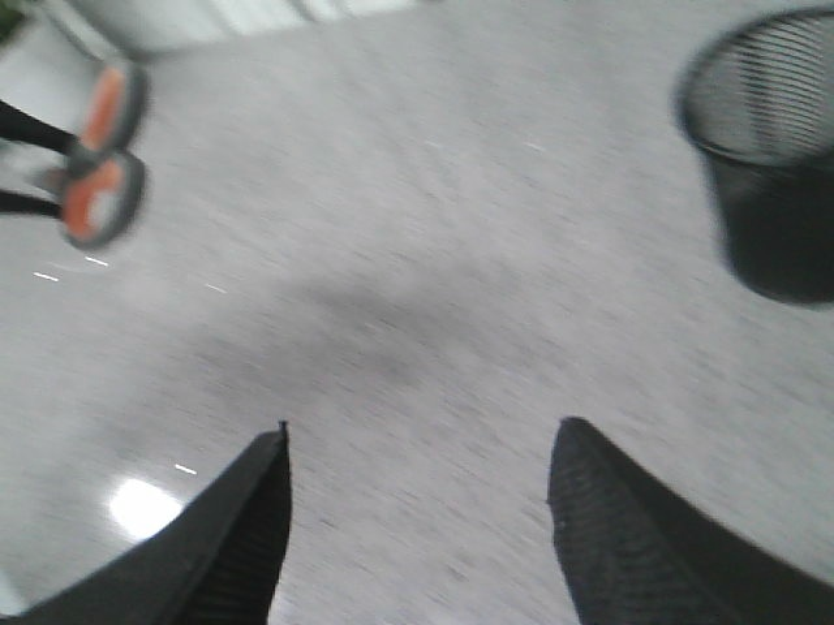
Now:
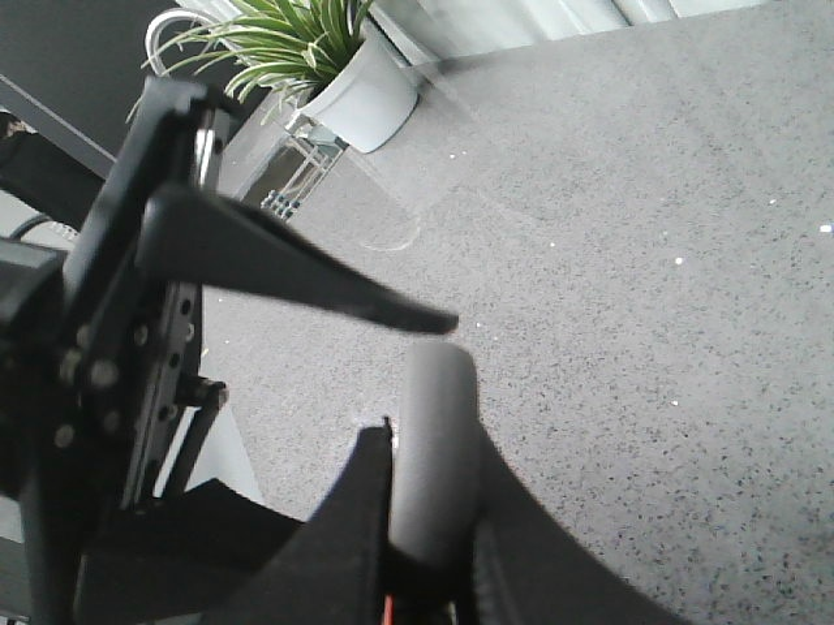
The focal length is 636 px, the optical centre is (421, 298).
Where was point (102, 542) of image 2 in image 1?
moved
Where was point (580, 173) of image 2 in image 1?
[279, 142]
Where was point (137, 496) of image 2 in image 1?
moved
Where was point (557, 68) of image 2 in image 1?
[251, 58]
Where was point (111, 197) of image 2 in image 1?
moved
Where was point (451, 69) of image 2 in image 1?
[142, 62]
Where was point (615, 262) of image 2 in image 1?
[315, 208]
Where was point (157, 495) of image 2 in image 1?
moved
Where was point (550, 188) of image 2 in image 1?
[252, 156]
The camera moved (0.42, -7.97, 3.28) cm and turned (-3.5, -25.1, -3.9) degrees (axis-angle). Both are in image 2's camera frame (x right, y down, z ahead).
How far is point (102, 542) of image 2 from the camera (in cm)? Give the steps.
Match in image 1: it moved, so can't triangulate
Estimated depth ≈ 16.8 cm
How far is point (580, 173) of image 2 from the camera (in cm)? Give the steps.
Match in image 1: (279, 142)
Lens distortion: small
Without the rotation = (279, 142) rotated by (3.5, 25.1, 3.9) degrees = (575, 99)
Shift in y = 99 − 173 = -74 px
Pixels from centre = 99 − 298 = -199 px
Depth = (focal length × move down − pixels from centre × move ahead) / shift = (636 × (-7.97) − (-199) × 3.28) / (-74) = (-5068.92 − (-652.72)) / (-74) = -4416.2 / (-74) = 59.7 cm
